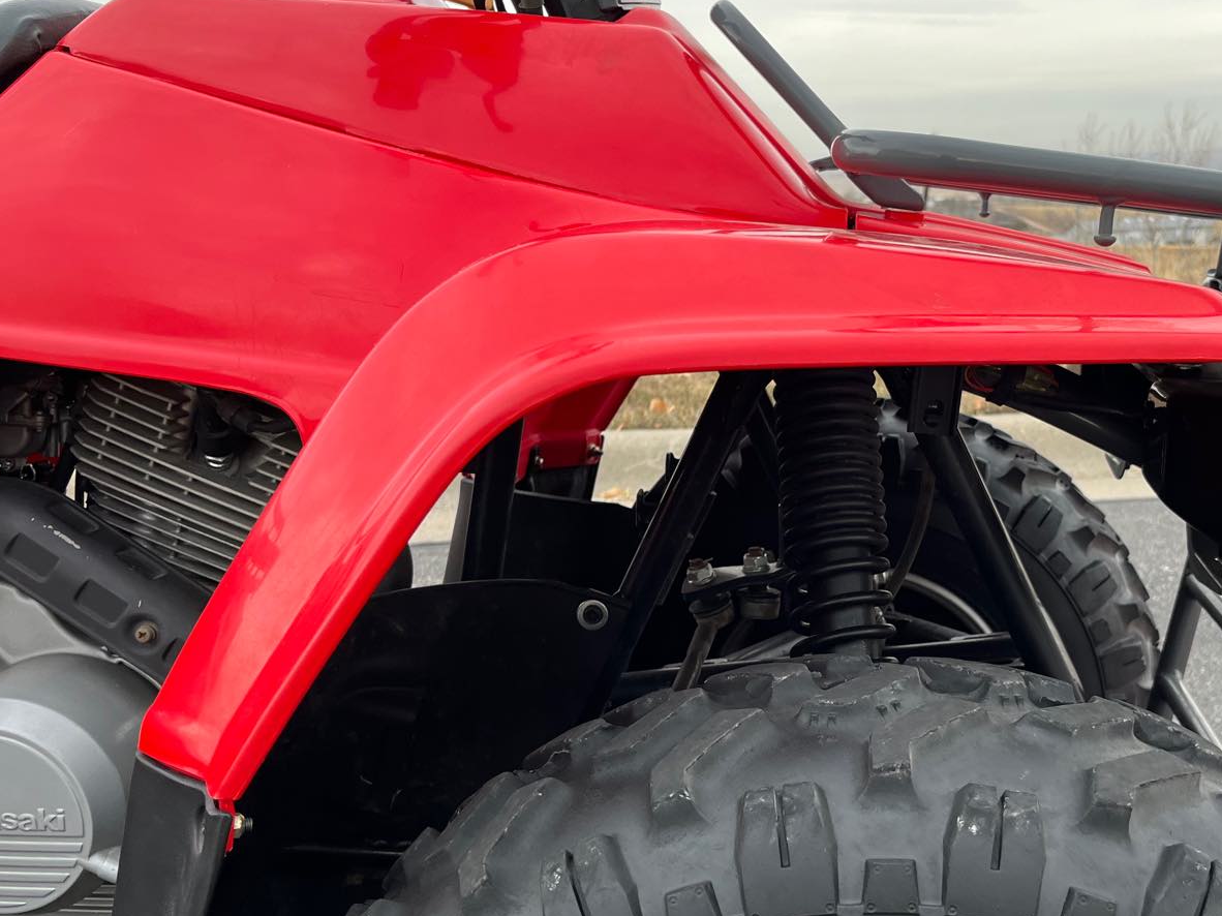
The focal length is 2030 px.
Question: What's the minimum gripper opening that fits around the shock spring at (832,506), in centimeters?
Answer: 5.4cm

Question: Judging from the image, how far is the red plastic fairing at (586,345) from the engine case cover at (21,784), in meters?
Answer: 0.350m

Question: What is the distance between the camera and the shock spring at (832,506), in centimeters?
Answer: 106.9cm

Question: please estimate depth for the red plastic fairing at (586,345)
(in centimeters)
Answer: 84.7cm

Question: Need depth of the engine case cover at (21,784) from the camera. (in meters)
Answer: 0.942m

